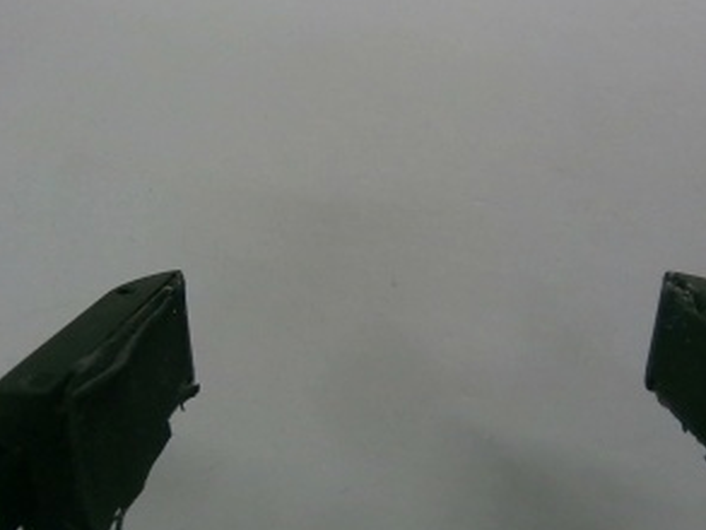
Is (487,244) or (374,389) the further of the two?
(487,244)

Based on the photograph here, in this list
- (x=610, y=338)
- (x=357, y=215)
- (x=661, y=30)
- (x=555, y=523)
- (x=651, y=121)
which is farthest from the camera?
(x=661, y=30)

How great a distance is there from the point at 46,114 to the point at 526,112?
0.19 m

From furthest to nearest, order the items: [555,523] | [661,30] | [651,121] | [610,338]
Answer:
1. [661,30]
2. [651,121]
3. [610,338]
4. [555,523]

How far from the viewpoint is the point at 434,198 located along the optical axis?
0.600 ft

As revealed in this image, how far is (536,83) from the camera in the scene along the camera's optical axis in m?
0.22

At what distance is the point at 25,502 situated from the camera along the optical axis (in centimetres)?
6.3

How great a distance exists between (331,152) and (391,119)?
0.03m

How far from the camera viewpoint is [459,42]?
0.771 ft

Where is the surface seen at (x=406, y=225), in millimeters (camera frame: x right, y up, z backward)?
(18, 13, -177)

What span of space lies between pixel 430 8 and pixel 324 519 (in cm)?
22.8

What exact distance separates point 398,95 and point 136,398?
0.17 metres

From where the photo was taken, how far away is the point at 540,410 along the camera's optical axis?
0.14 m

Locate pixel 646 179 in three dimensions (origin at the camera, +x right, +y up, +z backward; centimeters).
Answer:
(10.8, 3.1, -18.8)

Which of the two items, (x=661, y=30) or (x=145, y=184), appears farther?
(x=661, y=30)

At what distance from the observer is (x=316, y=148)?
0.20 meters

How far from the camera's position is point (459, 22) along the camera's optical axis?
0.24 meters

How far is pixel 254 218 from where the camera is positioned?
0.586 feet

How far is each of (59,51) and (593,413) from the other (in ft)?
0.83

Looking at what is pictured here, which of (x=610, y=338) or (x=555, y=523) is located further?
(x=610, y=338)

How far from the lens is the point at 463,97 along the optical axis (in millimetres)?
214

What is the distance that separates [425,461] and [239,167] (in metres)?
0.12

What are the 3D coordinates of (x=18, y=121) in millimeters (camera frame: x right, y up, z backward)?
(-129, 56, -206)
